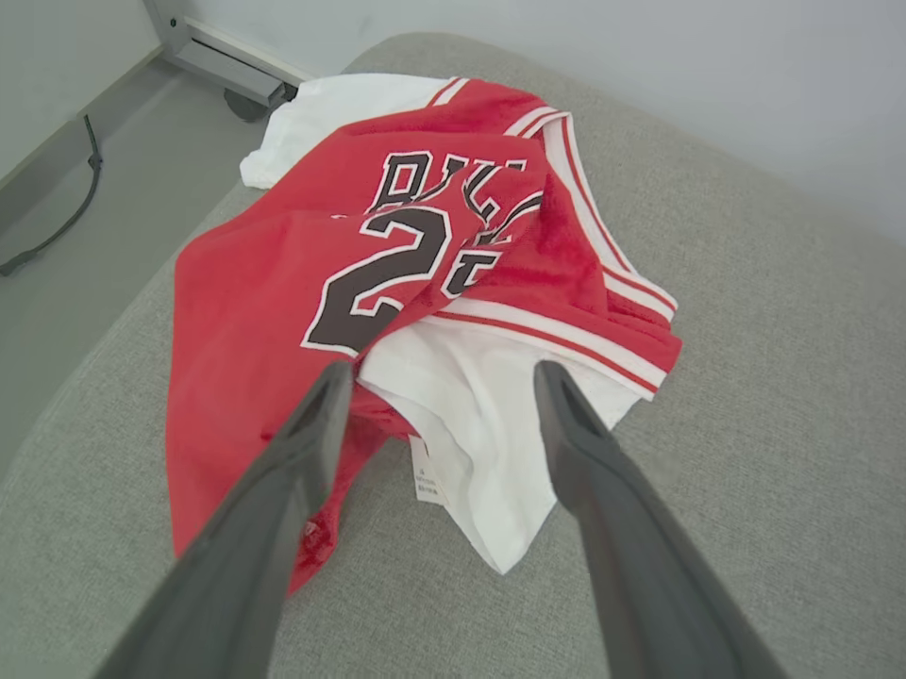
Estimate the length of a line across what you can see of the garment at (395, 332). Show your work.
Actual size ≈ 23.9 cm
Edges: (175, 332), (670, 332)
Size in the image = 670 - 175 = 495 px
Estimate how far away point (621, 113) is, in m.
0.334
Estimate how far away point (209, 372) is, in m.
0.189
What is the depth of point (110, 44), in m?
0.594
